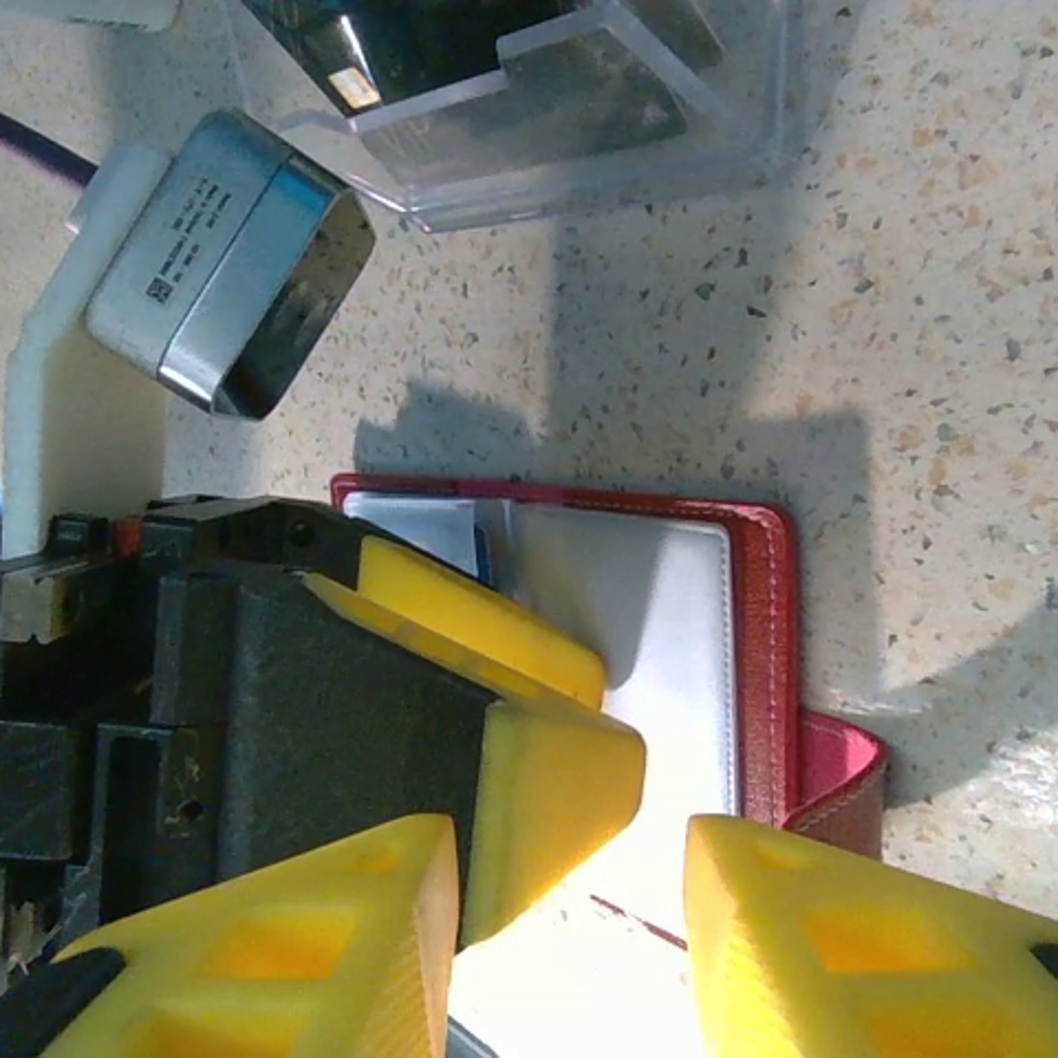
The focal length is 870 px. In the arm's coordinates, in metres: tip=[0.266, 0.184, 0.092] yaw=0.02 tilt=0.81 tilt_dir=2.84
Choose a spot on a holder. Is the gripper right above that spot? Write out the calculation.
Holder: at (770, 640)
Going straight down, the gripper lands at: (905, 654)
Error right in the image ≈ -0.023 m
Error up in the image ≈ -0.003 m
Image right, in the arm's axes = (cos(yaw), sin(yaw)) = (cos(0.02), sin(0.02)) = (1.000, 0.020)
Image up, in the arm's axes = (-sin(yaw), cos(yaw)) = (-0.020, 1.000)
Move = error right * image right + error up * image up = -0.023 * (1.000, 0.020) + (-0.003) * (-0.020, 1.000) = (-0.023, -0.003) m
Target = tip + move = (0.266, 0.184) + (-0.023, -0.003) = (0.243, 0.181) m
Distance to move = sqrt((-0.023)^2 + (-0.003)^2) = 0.023 m
Lined up (within 0.02 m)? 0.023 >= 0.02, so no
